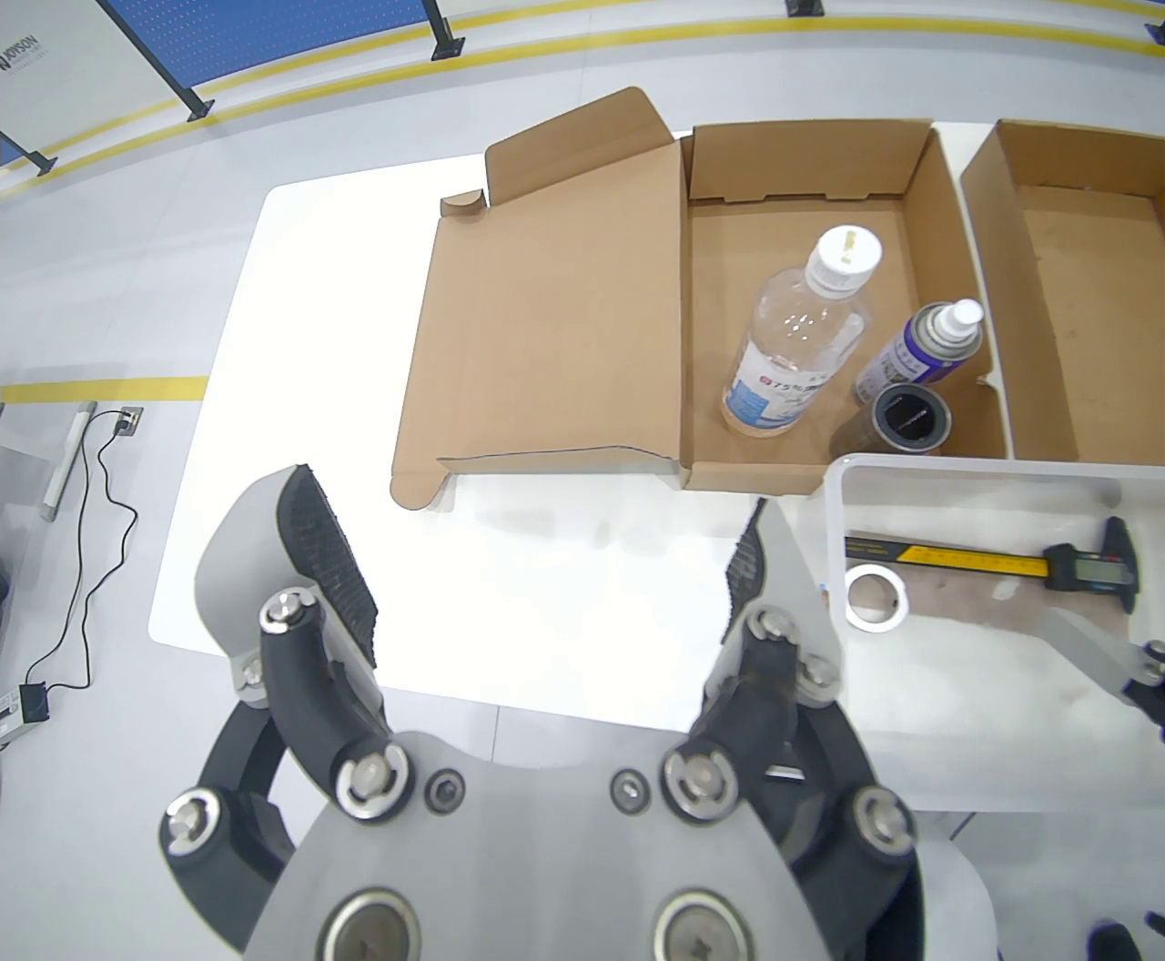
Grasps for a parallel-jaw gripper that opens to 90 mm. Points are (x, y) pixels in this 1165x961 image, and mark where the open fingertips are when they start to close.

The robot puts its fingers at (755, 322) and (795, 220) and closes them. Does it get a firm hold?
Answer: No

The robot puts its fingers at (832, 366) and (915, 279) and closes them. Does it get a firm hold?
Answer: No

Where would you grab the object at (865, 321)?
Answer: [[745, 286], [906, 318]]

